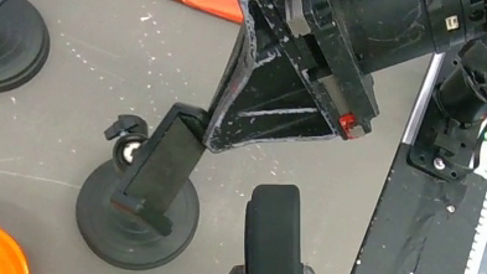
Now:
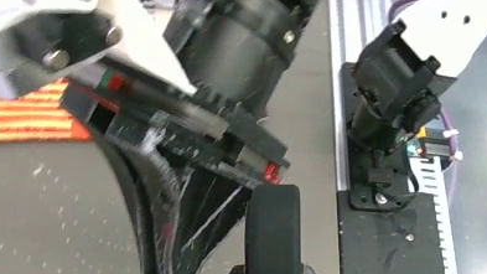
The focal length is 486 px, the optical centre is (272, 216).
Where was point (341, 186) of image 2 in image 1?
[406, 139]
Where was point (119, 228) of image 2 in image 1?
[195, 94]
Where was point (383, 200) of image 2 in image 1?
[440, 165]
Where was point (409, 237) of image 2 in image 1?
[450, 208]
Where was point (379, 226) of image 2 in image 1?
[427, 187]
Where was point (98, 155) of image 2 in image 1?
[201, 25]
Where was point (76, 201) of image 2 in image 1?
[167, 56]
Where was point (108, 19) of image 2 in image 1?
out of view
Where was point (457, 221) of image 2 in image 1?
out of view
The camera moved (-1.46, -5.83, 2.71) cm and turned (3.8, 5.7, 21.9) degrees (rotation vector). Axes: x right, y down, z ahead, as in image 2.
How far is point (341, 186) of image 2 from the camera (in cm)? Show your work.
Same point in image 1: (406, 139)
Lens distortion: small
Corrected for the turn = (406, 139) rotated by (-3.8, -5.7, -21.9) degrees = (324, 138)
Disparity in y = 138 - 186 = -48 px
Pixels from centre = 138 - 216 = -78 px
Depth = (focal length · move down - pixels from centre · move ahead) / disparity = (486 · (-5.83) - (-78) · 2.71) / (-48) = (-2833.38 - (-211.38)) / (-48) = -2622 / (-48) = 54.6 cm
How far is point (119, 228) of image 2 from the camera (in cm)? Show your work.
Same point in image 1: (195, 94)
Lens distortion: small
Corrected for the turn = (195, 94) rotated by (-3.8, -5.7, -21.9) degrees = (112, 171)
Disparity in y = 171 - 228 = -57 px
Pixels from centre = 171 - 216 = -45 px
Depth = (focal length · move down - pixels from centre · move ahead) / disparity = (486 · (-5.83) - (-45) · 2.71) / (-57) = (-2833.38 - (-121.95)) / (-57) = -2711.43 / (-57) = 47.6 cm
